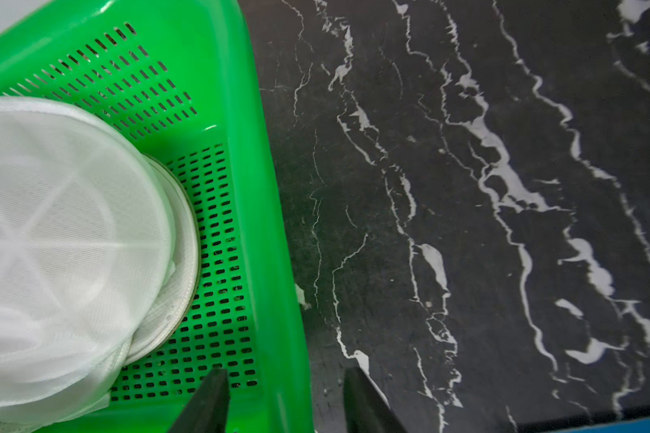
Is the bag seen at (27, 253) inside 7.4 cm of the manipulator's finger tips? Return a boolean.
False
